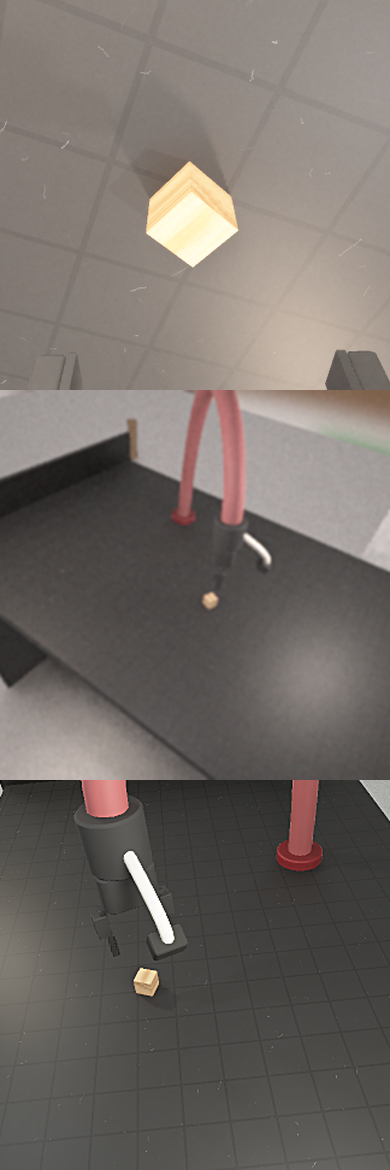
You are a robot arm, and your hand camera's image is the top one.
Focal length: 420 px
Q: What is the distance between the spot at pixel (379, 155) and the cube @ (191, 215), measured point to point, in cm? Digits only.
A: 9.1
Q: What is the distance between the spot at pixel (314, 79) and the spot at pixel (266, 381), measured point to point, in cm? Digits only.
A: 19.5
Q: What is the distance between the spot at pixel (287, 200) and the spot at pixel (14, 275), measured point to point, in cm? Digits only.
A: 14.9
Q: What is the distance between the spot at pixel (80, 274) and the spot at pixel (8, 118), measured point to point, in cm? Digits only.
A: 9.1
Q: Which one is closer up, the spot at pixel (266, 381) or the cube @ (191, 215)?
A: cube @ (191, 215)
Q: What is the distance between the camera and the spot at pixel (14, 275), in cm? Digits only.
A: 22.4
